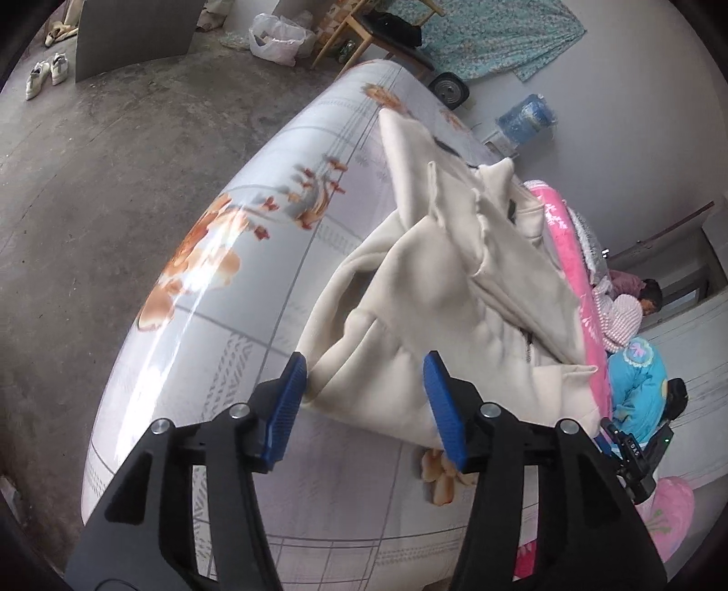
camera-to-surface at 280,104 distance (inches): 35
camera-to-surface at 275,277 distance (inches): 6
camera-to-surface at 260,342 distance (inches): 5
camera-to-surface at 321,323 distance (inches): 6
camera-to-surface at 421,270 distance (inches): 7
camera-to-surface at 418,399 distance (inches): 6
